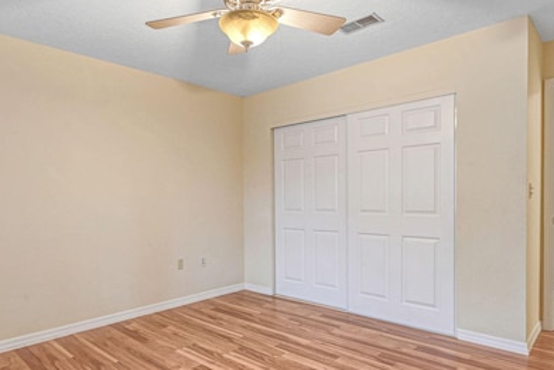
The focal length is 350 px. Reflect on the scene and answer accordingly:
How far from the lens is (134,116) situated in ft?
11.2

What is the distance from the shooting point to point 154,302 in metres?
3.44

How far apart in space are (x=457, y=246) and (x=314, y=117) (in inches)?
72.1

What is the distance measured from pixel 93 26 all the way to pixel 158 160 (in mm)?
1441

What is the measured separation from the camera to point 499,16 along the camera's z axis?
9.69 feet

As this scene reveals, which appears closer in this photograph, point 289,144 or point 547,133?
point 547,133

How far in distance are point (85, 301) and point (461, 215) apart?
10.8 ft

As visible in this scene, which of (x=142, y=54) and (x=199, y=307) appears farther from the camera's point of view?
(x=199, y=307)

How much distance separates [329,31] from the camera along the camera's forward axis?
224 cm

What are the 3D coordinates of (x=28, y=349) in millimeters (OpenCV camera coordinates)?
(-1973, 1312, 2412)

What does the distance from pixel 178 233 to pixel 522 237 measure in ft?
9.75

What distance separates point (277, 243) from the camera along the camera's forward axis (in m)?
4.34

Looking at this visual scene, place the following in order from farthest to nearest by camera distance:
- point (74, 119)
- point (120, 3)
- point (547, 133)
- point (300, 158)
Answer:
point (300, 158) → point (547, 133) → point (74, 119) → point (120, 3)

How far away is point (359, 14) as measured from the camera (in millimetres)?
2713

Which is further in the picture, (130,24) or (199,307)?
(199,307)

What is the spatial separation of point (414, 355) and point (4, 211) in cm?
333

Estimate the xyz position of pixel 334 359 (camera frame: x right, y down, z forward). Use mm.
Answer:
(394, 1285, 2614)

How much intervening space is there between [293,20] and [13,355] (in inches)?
120

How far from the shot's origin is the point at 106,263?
308 centimetres

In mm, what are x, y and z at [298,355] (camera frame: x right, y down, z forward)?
(144, 1289, 2642)

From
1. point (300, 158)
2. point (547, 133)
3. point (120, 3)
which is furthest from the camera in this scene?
point (300, 158)

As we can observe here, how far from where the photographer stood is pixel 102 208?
10.1ft

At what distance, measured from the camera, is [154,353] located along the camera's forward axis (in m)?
2.50
